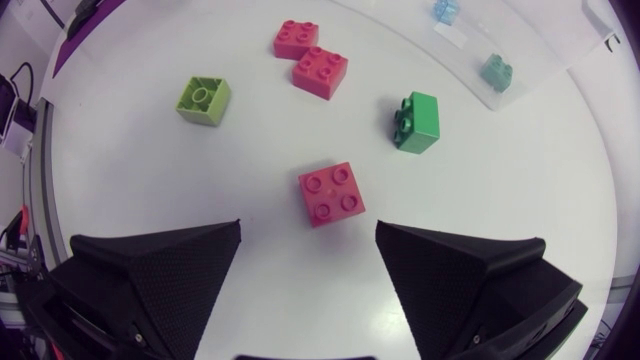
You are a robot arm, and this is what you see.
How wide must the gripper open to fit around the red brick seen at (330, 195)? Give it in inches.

Roughly 1.2 in

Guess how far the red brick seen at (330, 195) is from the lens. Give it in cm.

Roughly 12.9 cm

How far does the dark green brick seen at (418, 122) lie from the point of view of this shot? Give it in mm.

Roughly 128 mm

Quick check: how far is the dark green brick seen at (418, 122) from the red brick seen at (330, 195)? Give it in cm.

Roughly 7.1 cm

